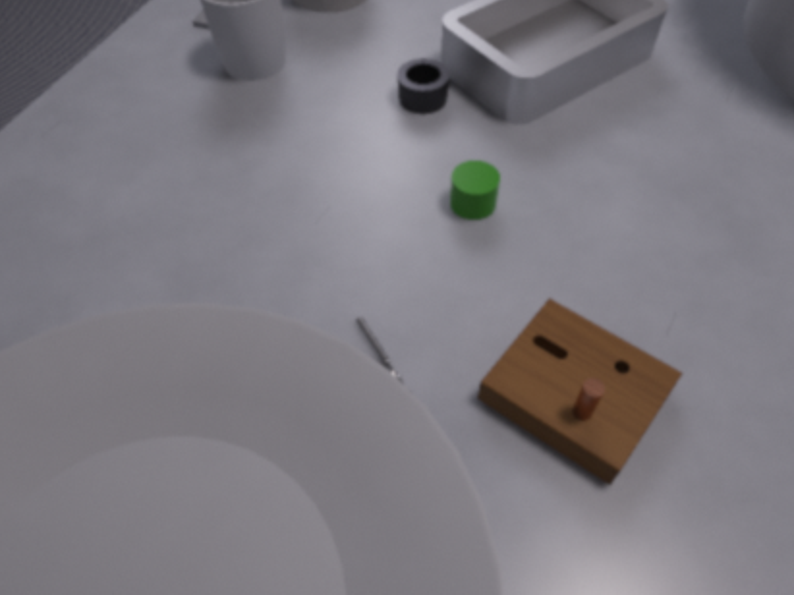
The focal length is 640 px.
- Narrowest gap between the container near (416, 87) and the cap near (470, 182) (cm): 6 centimetres
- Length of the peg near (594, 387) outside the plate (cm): 2 centimetres
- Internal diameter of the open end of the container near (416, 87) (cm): 2 centimetres
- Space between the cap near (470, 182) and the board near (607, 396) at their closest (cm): 7 centimetres
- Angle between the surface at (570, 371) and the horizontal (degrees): 0 degrees
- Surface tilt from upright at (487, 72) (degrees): 1 degree
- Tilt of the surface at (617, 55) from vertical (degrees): 0 degrees
